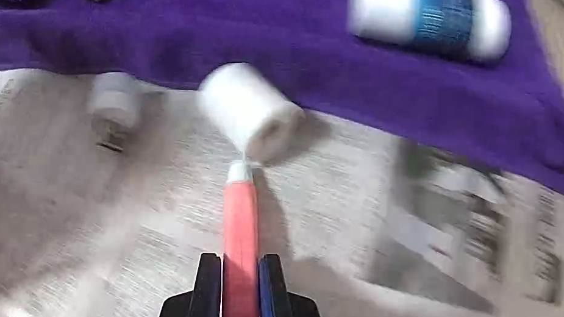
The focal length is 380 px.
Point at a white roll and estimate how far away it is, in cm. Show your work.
Pixel: (257, 119)
Opposite edges: (226, 136), (270, 84)
Size in the image = √((270 - 226)² + (136 - 84)²) = 68 px
Physical size ≈ 2.5 cm
Depth = focal length · physical size / size in the image = 380 · 2.5 / 68 = 14.0 cm
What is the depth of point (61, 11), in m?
0.165
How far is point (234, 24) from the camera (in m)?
0.144
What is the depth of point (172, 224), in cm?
14.9
